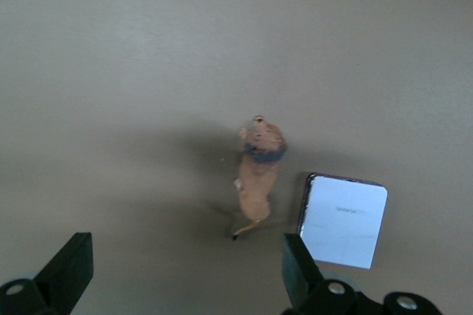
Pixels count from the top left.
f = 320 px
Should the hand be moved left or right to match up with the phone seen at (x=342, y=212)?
right
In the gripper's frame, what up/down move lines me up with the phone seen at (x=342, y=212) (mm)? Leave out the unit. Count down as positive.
41
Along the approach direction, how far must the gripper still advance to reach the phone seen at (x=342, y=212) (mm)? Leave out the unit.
141
